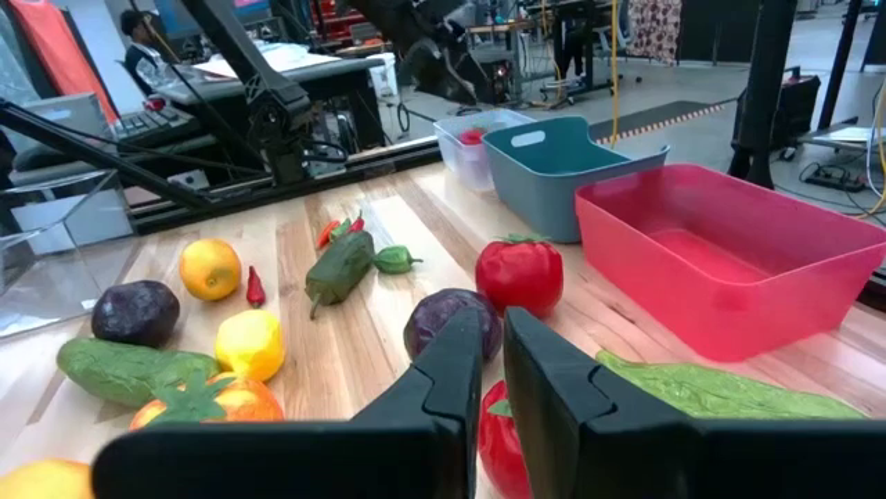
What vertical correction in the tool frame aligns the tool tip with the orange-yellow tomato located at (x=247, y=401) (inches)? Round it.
down by 4

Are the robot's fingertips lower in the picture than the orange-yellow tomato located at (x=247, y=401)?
no

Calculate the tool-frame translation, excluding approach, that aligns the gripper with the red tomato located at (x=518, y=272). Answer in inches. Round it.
right by 1, then down by 3

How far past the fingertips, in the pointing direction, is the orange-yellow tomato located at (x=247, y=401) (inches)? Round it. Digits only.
4

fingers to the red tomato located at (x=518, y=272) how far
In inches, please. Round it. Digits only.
9

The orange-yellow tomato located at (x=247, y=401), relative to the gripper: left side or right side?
left

